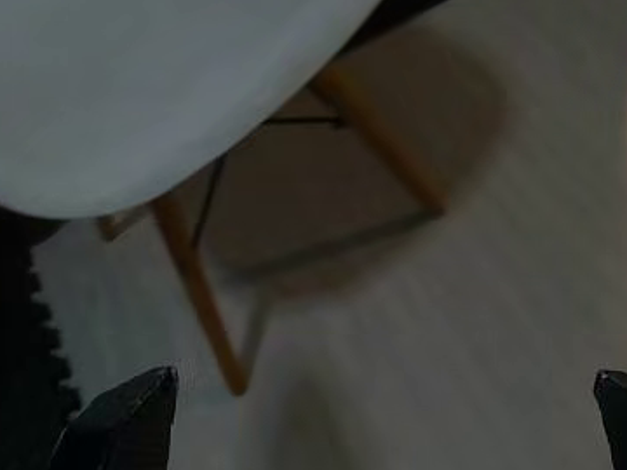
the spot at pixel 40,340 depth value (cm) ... 98.7
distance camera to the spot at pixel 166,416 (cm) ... 10.6
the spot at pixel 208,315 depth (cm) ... 78.6
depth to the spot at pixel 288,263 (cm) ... 95.7
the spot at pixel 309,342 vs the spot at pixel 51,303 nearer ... spot at pixel 309,342
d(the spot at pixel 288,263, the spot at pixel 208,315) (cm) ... 19.7
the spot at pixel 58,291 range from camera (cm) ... 105.1
